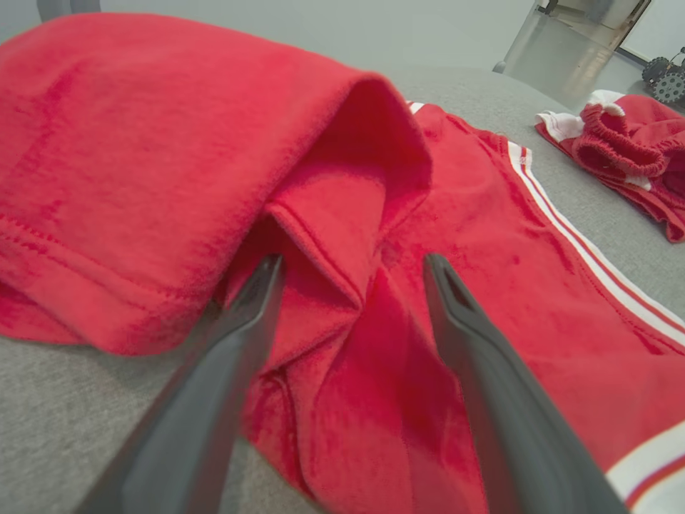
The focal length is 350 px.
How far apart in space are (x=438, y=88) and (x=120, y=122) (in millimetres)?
318

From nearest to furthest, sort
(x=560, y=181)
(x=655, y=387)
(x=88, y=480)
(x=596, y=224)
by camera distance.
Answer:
(x=88, y=480) → (x=655, y=387) → (x=596, y=224) → (x=560, y=181)

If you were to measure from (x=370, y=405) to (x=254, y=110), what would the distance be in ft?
0.304

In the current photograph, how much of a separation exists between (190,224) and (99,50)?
0.077 meters

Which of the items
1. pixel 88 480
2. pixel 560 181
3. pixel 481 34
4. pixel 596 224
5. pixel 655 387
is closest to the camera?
pixel 88 480

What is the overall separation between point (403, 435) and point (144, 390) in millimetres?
77

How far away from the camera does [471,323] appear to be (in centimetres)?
7.8

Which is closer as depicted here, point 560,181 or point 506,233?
point 506,233

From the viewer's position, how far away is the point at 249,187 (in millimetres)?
84

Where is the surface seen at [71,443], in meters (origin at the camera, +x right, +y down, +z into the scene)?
(-0.070, 0.049, 0.089)

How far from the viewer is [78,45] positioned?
11.0 centimetres

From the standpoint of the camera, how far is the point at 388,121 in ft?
0.360

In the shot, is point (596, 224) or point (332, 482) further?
point (596, 224)

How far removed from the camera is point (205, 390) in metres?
0.066

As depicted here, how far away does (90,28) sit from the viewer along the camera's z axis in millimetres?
117

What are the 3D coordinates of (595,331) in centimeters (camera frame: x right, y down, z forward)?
(11.8, 3.5, 16.0)

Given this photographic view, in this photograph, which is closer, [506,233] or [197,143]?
[197,143]

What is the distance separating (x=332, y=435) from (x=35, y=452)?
3.03 inches

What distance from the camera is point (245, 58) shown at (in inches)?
4.07

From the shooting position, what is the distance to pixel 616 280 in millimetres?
189

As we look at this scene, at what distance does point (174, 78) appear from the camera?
97 mm

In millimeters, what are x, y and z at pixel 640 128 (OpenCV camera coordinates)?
(267, -116, 300)

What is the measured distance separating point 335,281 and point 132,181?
60 mm
